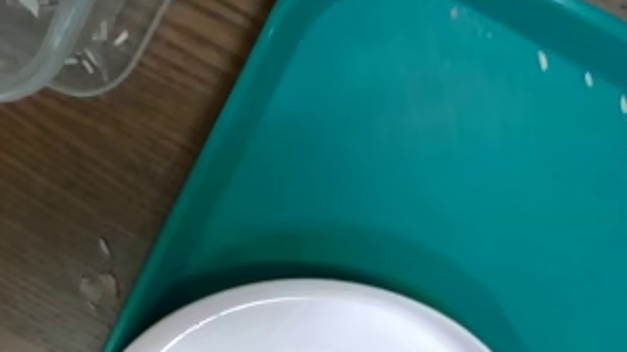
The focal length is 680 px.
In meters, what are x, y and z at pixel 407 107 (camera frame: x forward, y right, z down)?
(0.260, 0.033, -0.024)

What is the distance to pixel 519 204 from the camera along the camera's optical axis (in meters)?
0.27

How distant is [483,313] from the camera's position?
0.902 feet

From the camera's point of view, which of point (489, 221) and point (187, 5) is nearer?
point (187, 5)

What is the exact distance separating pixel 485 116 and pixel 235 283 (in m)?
0.11

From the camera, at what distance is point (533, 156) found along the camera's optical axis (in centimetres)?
26.6

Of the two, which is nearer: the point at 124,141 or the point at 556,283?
the point at 124,141

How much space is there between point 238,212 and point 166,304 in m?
0.05

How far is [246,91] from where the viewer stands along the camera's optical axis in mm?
244

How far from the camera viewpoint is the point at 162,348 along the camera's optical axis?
0.26m

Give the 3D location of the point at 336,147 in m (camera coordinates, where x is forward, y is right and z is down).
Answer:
(0.260, 0.007, -0.010)

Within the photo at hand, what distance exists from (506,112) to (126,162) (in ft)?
0.46

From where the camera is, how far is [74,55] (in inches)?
9.58

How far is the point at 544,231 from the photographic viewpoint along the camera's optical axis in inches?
10.67

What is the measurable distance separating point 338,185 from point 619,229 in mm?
105

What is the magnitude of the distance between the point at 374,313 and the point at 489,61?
0.10 metres

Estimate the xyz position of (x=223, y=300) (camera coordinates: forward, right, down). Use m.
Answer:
(0.255, -0.035, 0.048)

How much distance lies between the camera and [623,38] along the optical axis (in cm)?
25.0

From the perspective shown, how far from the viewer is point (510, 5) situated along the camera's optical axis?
250mm

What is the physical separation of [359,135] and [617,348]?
0.13 m
